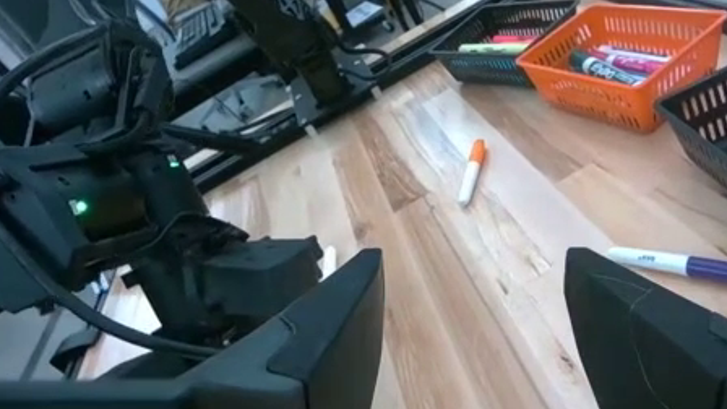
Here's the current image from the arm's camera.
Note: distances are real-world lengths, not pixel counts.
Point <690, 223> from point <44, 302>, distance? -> 38 cm
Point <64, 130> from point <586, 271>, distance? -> 33 cm
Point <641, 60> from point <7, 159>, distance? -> 47 cm
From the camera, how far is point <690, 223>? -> 32 cm
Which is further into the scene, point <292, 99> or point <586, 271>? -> point <292, 99>
